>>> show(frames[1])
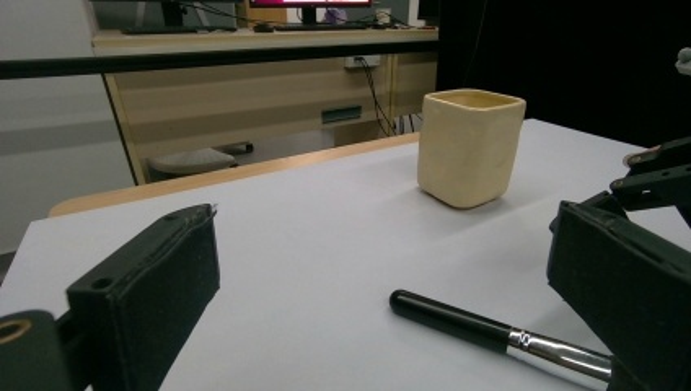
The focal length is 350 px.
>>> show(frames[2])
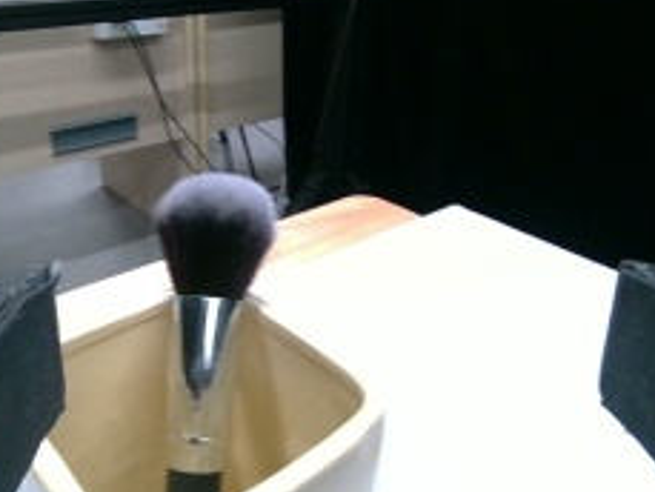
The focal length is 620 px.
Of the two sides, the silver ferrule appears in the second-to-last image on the right.
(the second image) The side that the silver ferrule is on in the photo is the left.
